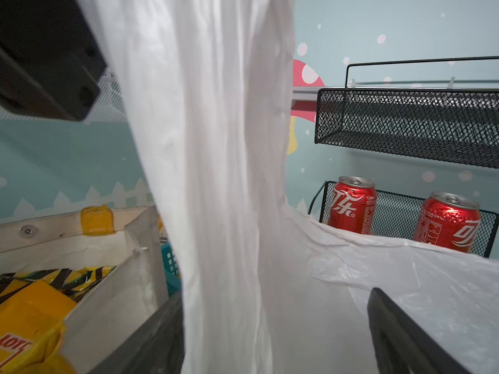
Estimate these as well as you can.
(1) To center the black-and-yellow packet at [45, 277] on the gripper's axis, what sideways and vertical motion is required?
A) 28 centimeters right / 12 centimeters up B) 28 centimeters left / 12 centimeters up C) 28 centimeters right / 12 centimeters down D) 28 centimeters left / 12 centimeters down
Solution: D)
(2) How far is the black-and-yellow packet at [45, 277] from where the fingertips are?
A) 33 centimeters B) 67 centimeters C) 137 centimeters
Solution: A)
